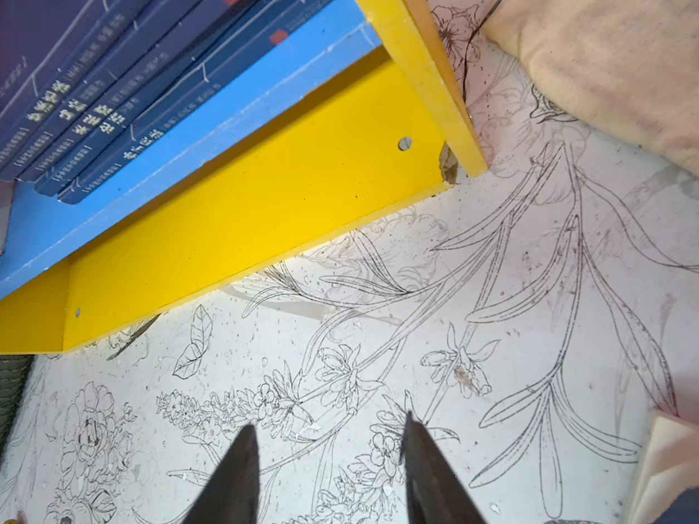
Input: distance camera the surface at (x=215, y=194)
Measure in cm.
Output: approx. 34.2 centimeters
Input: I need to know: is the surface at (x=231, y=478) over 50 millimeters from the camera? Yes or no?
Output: yes
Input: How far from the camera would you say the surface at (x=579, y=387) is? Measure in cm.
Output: approx. 19.7 centimeters
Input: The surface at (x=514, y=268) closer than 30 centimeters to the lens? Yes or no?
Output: yes
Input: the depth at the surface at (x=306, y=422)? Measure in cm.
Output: approx. 26.9 centimeters
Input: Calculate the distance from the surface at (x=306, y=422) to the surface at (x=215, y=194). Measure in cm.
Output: approx. 20.3 centimeters
